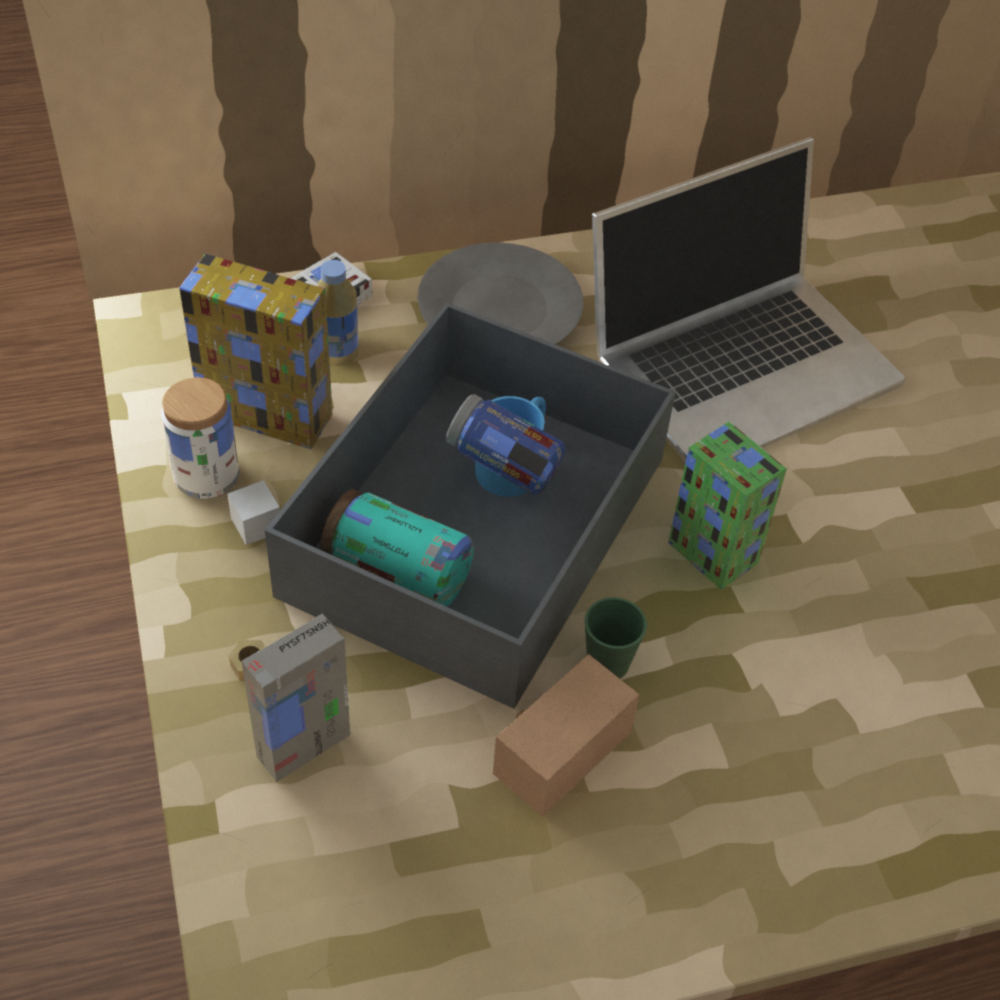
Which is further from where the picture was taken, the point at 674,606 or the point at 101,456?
the point at 101,456

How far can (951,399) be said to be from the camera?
6.187ft

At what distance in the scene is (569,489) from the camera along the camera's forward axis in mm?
1757

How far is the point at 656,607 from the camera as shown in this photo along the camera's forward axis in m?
1.657

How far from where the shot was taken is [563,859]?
1458mm

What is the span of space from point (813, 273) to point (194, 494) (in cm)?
89.6

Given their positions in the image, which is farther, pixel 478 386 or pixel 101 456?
pixel 101 456

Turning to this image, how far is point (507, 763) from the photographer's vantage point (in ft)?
4.831

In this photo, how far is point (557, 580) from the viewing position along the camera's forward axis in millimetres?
1525

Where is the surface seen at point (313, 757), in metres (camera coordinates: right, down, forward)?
(-0.191, 0.263, 1.514)

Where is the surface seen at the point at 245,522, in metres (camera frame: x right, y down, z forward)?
(-0.284, 0.025, 1.656)

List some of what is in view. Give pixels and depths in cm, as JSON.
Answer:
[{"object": "box", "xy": [261, 347], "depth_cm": 167.4}, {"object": "cup", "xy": [614, 630], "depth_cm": 159.9}]

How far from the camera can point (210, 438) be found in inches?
64.80

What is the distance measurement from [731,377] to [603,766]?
23.01 inches

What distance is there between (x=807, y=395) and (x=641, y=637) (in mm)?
488

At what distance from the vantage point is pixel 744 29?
2002 mm

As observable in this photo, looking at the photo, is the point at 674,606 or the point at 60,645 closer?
the point at 674,606

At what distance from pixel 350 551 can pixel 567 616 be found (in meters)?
0.249
